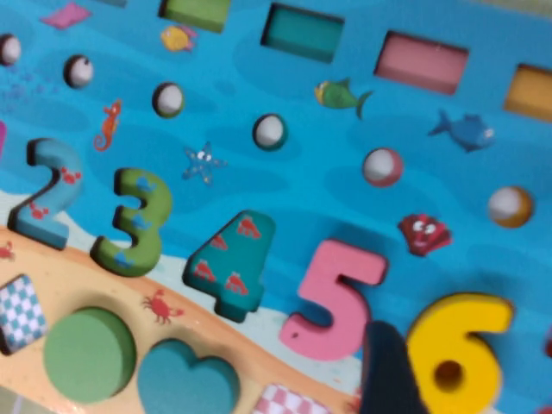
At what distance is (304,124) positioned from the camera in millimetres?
177

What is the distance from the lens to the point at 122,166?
19.8 centimetres

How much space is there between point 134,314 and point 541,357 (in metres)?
0.145

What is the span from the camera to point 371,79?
0.554 ft

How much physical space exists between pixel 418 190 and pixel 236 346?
0.087 m

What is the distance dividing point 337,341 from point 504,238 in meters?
0.063

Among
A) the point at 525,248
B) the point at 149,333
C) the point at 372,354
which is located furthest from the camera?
the point at 149,333

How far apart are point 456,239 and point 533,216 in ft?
0.076

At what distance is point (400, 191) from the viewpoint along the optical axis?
17.1cm

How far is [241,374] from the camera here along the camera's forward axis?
196 mm

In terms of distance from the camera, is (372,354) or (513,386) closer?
(372,354)

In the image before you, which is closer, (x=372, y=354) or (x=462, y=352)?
(x=372, y=354)

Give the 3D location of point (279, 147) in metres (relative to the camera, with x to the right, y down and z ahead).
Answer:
(0.004, -0.023, 0.181)

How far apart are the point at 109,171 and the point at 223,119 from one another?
50mm

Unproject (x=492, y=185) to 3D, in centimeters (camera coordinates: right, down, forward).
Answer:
(6.9, -0.8, 16.3)

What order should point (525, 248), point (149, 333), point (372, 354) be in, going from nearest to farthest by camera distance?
point (372, 354) < point (525, 248) < point (149, 333)

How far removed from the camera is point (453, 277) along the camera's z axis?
170mm

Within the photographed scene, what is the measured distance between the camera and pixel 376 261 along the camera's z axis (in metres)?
0.171

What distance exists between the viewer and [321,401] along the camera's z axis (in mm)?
189

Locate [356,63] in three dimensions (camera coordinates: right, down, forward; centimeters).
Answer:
(2.8, -4.9, 16.9)

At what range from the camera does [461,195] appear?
166 mm

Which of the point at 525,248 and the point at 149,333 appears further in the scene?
the point at 149,333

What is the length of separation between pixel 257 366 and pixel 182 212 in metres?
0.064
